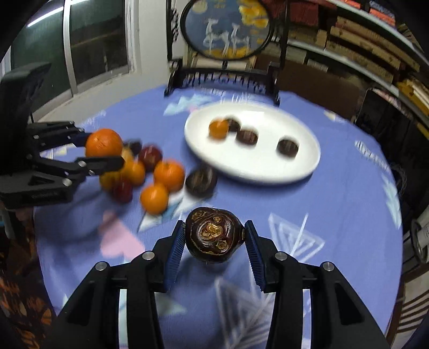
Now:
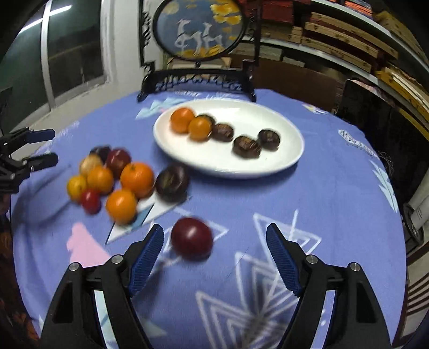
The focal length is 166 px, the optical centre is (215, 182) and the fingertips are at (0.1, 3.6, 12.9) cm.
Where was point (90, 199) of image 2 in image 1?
[124, 189]
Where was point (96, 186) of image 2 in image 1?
[129, 178]
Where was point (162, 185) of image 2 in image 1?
[192, 183]
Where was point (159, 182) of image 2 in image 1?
[190, 180]
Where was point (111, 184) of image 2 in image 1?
[143, 177]
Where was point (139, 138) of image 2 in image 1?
[167, 134]
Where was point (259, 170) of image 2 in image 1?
[278, 177]
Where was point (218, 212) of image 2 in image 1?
[239, 210]
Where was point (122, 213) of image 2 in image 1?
[155, 205]
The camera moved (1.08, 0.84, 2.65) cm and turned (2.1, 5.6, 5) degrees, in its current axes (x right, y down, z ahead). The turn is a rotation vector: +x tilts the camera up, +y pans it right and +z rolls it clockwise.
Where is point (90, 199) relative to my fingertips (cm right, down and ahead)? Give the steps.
In image 1: (124, 189)
Lens distortion: too large to triangulate
Estimated depth ≈ 15.5 cm
Right of the camera ≈ -14.9 cm
Down from the camera ≈ 1.9 cm
Offset = (right, down, depth) − fingertips = (-14.9, 1.9, 15.5) − (0.1, 3.6, 12.9) = (-15.0, -1.7, 2.6) cm
Would closing now pinch that exact spot? no
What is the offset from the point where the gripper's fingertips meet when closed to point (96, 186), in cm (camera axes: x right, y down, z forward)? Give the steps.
In image 1: (129, 178)
Lens distortion: too large to triangulate
Estimated depth ≈ 16.8 cm
Right of the camera ≈ -15.0 cm
Down from the camera ≈ 0.4 cm
Offset = (right, down, depth) − fingertips = (-15.0, 0.4, 16.8) − (0.1, 3.6, 12.9) = (-15.1, -3.2, 3.9) cm
Would closing now pinch that exact spot? no
